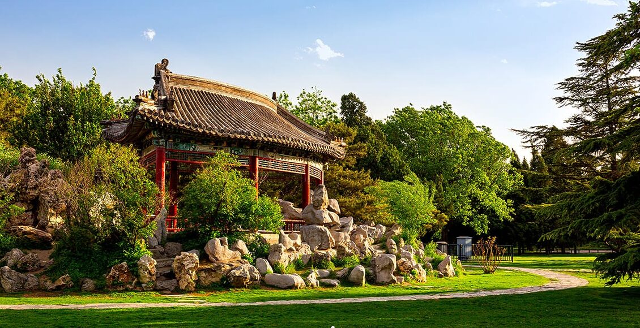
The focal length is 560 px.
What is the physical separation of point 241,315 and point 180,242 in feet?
21.1

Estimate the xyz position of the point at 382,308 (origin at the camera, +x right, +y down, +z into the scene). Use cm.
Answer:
(128, 299, 1146)

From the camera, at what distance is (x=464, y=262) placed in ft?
94.8

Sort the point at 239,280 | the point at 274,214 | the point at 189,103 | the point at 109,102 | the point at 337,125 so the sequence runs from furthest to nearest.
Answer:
the point at 337,125, the point at 109,102, the point at 189,103, the point at 274,214, the point at 239,280

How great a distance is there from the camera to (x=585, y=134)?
25.0 metres

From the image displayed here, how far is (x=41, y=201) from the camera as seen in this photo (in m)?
16.9

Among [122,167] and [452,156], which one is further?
[452,156]

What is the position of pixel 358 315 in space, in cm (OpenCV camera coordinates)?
(72, 287, 1047)

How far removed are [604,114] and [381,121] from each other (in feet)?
101

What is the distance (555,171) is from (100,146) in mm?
21403

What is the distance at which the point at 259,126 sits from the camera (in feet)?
65.3

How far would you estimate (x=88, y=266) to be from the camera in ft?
46.6

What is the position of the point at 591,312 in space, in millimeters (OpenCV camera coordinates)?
(5477, 2998, 11195)

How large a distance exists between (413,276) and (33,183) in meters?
11.9

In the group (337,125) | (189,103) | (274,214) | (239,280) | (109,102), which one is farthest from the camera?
(337,125)

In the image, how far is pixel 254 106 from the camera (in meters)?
23.1

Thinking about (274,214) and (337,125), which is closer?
(274,214)

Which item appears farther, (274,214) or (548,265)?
(548,265)

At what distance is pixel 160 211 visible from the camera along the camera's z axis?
1656cm

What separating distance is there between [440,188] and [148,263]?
26135 millimetres

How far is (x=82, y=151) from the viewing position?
25297 millimetres

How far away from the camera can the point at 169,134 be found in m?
18.0

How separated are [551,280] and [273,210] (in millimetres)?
10223
